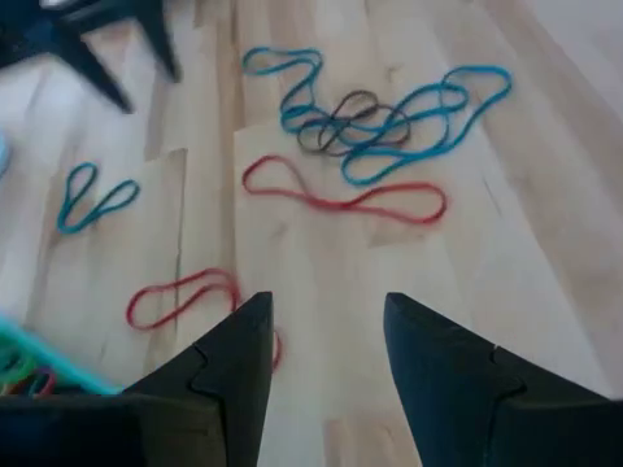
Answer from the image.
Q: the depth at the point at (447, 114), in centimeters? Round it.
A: Approximately 29 cm.
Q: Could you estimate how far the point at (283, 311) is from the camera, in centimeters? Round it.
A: Approximately 25 cm.
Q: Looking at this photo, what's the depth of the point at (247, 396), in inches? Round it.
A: Approximately 3 in.
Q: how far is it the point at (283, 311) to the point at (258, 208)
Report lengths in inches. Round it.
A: Approximately 3 in.
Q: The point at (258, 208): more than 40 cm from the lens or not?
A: No.
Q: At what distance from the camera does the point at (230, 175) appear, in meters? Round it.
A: Approximately 0.32 m.
